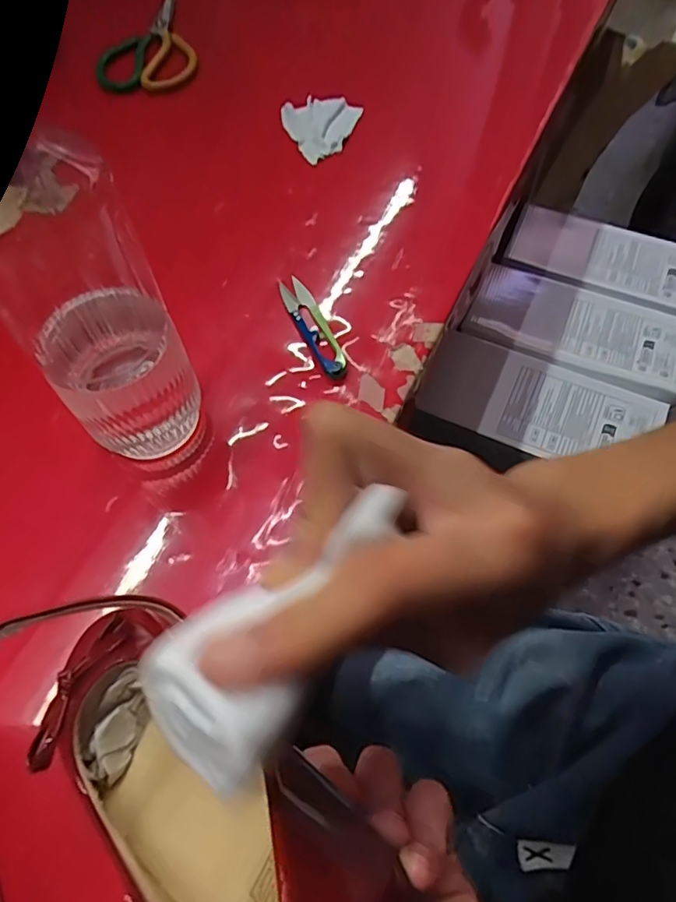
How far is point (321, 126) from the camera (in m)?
0.488
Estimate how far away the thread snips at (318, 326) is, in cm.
40.2
